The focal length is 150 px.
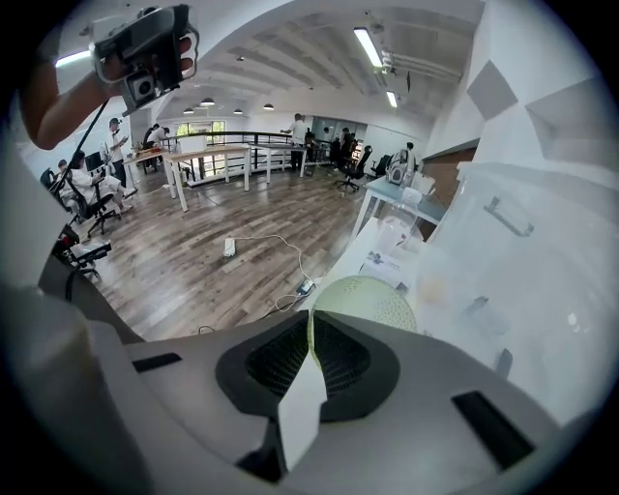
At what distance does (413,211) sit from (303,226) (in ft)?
5.186

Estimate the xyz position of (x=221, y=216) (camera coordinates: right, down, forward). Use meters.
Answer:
(-1.175, -0.365, 1.701)

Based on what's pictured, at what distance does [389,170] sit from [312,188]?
1.858 meters

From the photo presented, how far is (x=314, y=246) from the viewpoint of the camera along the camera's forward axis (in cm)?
155.6

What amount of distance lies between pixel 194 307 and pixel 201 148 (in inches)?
75.25

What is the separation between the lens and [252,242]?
4.727ft

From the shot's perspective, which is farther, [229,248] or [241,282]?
[229,248]

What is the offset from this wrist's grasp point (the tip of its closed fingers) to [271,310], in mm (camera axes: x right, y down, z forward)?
(-273, 409, 837)

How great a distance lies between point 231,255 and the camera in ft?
4.110

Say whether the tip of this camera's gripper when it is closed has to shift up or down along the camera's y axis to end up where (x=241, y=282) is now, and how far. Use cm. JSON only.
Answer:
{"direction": "down", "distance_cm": 25.1}

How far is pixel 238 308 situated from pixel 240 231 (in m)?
0.908

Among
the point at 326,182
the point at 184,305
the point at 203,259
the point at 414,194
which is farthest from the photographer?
the point at 326,182

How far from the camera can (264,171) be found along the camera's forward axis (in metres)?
3.467

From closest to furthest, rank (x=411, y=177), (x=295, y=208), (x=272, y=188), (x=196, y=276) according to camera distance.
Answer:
(x=196, y=276) < (x=411, y=177) < (x=295, y=208) < (x=272, y=188)

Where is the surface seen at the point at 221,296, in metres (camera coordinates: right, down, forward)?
(-0.661, 0.384, 0.946)

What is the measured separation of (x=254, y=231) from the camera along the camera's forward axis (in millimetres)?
1579

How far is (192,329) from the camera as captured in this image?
721mm

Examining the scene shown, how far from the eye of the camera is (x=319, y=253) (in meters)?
1.469

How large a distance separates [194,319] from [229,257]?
60.5 centimetres

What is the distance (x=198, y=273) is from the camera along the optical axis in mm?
1043

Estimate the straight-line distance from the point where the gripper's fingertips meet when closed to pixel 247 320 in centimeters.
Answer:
97.7

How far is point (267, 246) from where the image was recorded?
1.436m

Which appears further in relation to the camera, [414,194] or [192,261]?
[192,261]

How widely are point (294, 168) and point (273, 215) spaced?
2821mm

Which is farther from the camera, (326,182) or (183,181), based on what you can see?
(326,182)

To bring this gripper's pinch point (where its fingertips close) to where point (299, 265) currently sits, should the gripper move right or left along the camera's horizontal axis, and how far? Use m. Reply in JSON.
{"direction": "left", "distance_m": 0.105}

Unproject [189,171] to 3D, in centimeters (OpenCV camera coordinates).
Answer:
(-247.1, -146.7, 225.5)
